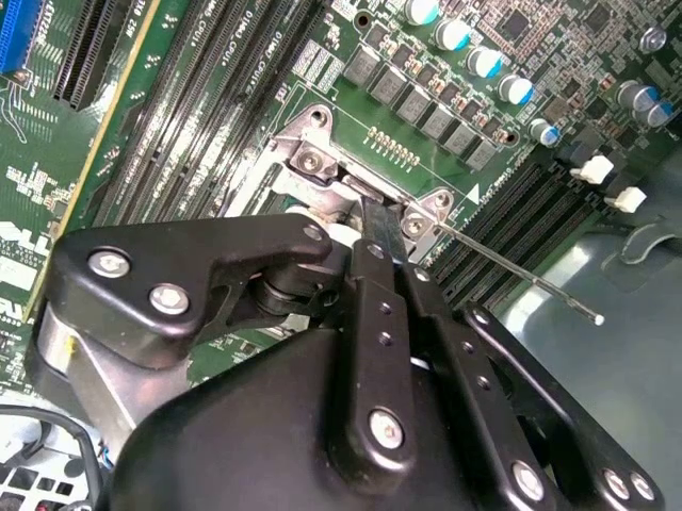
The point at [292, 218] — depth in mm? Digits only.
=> 114
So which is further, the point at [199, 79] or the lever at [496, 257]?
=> lever at [496, 257]
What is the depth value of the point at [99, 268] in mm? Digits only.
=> 67
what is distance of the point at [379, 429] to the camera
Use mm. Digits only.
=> 61
